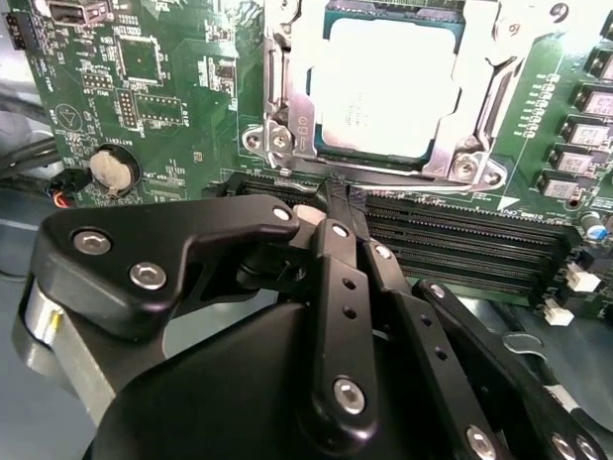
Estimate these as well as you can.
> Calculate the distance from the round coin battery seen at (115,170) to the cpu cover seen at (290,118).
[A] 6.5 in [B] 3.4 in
B
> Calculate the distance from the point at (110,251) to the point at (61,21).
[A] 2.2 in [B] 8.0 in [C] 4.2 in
C
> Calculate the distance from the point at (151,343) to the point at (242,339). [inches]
0.6 in.
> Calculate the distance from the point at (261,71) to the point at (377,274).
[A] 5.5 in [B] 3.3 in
B
